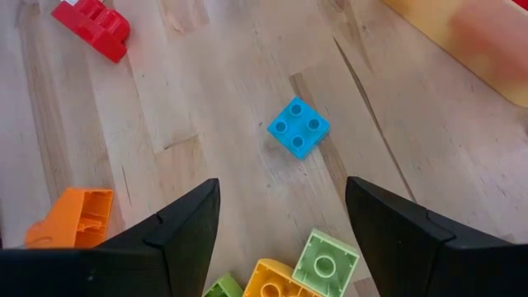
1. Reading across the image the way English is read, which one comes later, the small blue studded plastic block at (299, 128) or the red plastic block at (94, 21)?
The small blue studded plastic block
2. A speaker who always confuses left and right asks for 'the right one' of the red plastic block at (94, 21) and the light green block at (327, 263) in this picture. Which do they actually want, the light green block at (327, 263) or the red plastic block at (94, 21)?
The red plastic block
